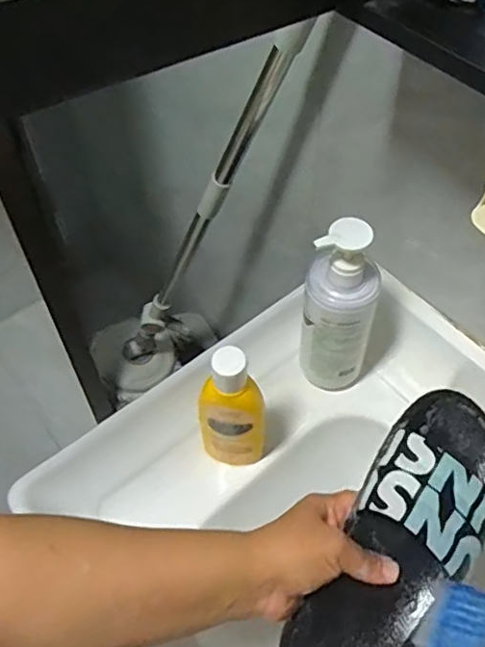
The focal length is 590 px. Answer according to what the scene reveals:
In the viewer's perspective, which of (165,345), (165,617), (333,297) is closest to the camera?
(165,617)

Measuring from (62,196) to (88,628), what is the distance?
50.89 inches

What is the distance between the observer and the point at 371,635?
0.46 m

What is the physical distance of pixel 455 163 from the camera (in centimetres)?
58.6

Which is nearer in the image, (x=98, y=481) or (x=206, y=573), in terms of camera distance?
(x=206, y=573)

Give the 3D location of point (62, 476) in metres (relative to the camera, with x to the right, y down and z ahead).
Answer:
(-0.181, 0.151, 0.650)

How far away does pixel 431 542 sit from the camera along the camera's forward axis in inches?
16.53

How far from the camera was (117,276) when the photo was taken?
1.79 meters

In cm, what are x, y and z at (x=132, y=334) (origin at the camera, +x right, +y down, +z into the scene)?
(-23.3, 1.8, 131.9)

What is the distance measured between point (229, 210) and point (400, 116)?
0.50 m

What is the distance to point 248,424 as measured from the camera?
59.5cm

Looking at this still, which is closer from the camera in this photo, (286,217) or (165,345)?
(286,217)

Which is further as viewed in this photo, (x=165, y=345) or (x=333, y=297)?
(x=165, y=345)

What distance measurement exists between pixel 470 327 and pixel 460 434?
8.48 inches

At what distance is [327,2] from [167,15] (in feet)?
0.40

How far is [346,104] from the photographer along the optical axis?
635 millimetres

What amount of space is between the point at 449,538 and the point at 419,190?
35.6 centimetres

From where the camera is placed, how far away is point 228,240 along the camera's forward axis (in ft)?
3.78

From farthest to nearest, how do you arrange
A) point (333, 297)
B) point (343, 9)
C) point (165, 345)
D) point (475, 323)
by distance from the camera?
point (165, 345), point (475, 323), point (333, 297), point (343, 9)

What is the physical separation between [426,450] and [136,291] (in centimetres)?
147.5

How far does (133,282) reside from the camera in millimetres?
1815

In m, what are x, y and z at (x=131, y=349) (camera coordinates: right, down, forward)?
(-0.232, 0.051, 1.311)

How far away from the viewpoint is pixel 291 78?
664 mm
